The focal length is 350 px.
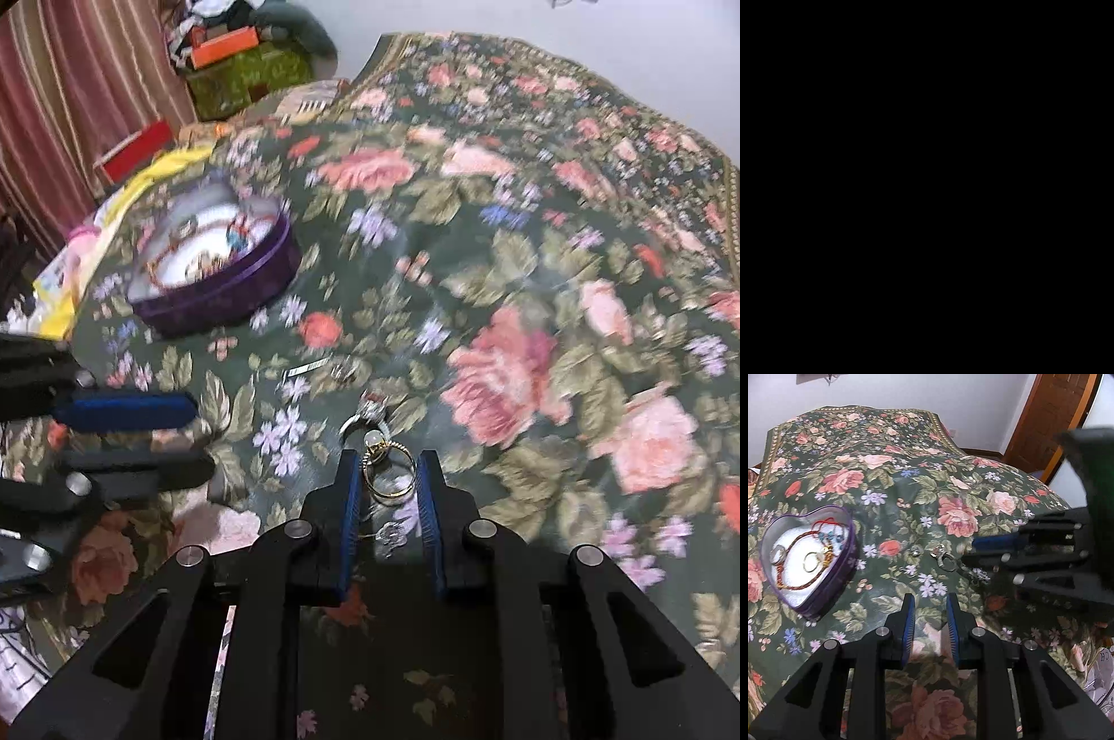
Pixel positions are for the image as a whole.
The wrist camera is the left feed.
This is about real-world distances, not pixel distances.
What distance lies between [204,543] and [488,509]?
11.5 centimetres

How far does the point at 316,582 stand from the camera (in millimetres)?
65

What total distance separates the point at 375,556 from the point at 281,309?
0.13m

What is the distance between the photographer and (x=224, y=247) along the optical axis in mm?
173

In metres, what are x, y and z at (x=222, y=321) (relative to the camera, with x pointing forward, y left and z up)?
(0.177, 0.080, 0.026)

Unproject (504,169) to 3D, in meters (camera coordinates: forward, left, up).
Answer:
(0.190, -0.086, 0.132)

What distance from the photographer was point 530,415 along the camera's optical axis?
122 millimetres

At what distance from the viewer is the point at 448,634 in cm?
8.3

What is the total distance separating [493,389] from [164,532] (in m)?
0.16

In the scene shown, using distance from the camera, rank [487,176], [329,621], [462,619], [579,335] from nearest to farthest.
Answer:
[462,619], [329,621], [579,335], [487,176]

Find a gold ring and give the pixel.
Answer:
(388,472)

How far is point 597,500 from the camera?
0.299 ft

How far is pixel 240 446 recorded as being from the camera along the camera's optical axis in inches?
5.61

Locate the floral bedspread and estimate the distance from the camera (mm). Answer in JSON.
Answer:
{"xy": [509, 283], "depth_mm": 147}

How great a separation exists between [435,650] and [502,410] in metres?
0.09

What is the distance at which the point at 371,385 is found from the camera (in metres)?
0.15

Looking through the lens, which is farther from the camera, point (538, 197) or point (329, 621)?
point (538, 197)

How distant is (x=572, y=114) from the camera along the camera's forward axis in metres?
0.38

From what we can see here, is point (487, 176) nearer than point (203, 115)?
Yes
